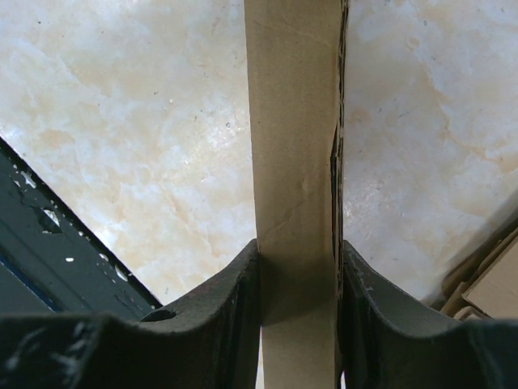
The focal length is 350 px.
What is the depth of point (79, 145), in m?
0.24
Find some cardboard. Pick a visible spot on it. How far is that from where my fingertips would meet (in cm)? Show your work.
Where the fingertips would meet: pixel (301, 245), depth: about 14.9 cm
Cardboard: pixel (295, 27), depth: about 10.5 cm
Ahead = object depth - fingertip depth = 10.5 - 14.9 = -4.4 cm
Right of the fingertips: about -0.1 cm
Down from the fingertips: about -7.1 cm
Straight-line distance = sqrt(ahead^2 + right^2 + down^2) = sqrt((-4.4)^2 + (-0.1)^2 + (-7.1)^2) = 8.4 cm
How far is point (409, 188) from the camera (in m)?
0.25
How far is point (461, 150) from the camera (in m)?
0.24
